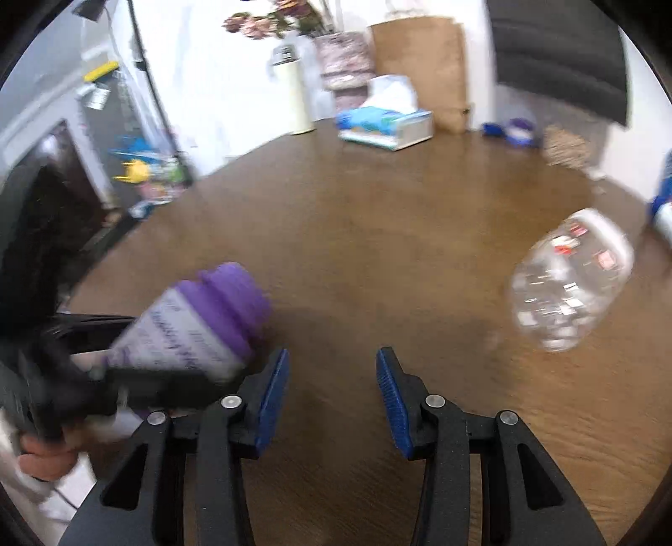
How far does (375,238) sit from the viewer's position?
216mm

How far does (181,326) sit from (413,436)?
0.104 meters

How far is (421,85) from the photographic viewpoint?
1.271 feet

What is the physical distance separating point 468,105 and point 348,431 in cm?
58.8

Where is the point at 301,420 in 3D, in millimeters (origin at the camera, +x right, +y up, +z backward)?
(-17, -73, -126)

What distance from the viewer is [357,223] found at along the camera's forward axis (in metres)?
0.237

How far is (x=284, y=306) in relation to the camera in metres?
0.183

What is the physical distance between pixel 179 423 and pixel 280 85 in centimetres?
64.7

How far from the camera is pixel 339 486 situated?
9.8 centimetres

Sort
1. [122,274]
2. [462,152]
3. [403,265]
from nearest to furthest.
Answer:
[403,265] → [122,274] → [462,152]

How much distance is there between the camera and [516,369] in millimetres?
117

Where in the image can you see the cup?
(571,282)

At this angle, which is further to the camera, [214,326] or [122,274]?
[122,274]

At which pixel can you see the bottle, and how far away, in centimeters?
[198, 328], 10.7 centimeters

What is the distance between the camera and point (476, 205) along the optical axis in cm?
22.8

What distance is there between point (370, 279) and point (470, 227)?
111 mm

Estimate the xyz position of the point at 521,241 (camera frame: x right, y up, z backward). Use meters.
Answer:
(0.169, 0.040, -0.183)

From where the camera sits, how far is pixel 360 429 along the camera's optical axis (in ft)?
0.385

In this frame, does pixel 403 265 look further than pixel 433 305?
Yes
